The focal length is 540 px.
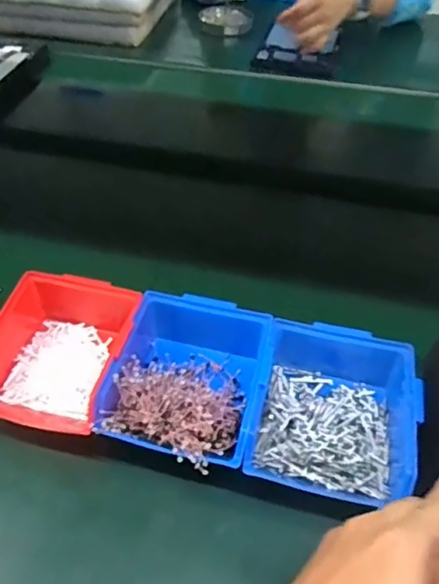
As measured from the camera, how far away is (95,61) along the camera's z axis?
108.0 cm

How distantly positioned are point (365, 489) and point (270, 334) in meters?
0.142

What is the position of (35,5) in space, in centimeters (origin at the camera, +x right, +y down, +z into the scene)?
(-36.6, -56.9, 104.1)

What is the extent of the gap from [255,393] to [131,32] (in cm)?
88.0

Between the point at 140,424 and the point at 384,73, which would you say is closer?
the point at 140,424

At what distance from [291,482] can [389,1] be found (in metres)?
0.952

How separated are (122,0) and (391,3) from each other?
0.514 meters

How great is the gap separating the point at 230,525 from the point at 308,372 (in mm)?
155

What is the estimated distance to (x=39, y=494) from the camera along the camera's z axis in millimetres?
452

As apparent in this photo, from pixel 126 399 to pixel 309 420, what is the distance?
0.157 meters

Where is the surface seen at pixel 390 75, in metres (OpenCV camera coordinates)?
(0.392, -0.496, 1.232)

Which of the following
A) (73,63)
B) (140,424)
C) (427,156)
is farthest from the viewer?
(427,156)

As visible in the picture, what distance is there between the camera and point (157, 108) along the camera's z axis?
126.0 centimetres

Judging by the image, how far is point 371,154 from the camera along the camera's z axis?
1807 mm

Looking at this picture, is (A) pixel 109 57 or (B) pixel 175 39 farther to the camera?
(B) pixel 175 39

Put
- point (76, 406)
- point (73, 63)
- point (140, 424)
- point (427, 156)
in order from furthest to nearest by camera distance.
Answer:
point (427, 156) → point (73, 63) → point (76, 406) → point (140, 424)

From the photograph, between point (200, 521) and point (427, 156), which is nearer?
point (200, 521)

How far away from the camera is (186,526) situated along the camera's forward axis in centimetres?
43.8

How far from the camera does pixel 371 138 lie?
1787mm

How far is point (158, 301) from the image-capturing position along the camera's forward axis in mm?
494

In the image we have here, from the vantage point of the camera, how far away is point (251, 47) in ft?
3.622

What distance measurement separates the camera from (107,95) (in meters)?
1.177

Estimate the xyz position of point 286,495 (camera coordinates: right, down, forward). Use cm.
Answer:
(5.2, 15.9, 42.7)
